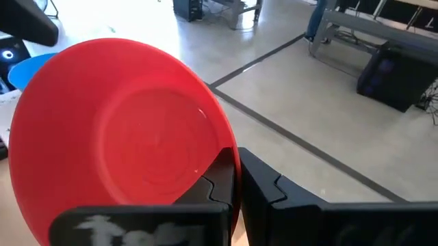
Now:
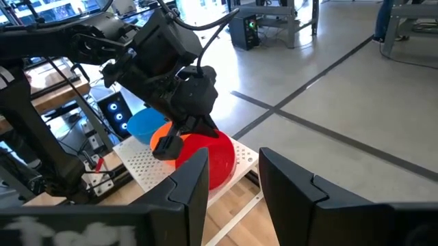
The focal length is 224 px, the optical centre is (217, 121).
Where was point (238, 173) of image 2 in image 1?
hidden
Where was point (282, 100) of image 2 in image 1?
[218, 79]
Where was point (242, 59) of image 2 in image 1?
[183, 30]
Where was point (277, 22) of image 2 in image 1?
[223, 0]
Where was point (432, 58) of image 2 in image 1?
[344, 63]
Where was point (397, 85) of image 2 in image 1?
[317, 82]
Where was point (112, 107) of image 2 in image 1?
[6, 55]
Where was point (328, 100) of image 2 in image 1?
[261, 86]
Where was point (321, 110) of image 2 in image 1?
[254, 94]
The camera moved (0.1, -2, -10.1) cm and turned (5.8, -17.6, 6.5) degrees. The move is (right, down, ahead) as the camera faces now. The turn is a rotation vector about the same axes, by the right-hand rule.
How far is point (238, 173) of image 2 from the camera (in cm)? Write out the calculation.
Match in image 1: hidden, so can't triangulate
Estimated depth ≈ 43.4 cm
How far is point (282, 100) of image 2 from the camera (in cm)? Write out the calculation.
Match in image 1: (218, 79)
Lens distortion: small
Without the rotation = (218, 79) rotated by (-5.8, 17.6, -6.5) degrees = (285, 97)
Parallax in x = 285 - 282 = 3 px, too small to triangulate
Estimated depth ≈ 226.3 cm
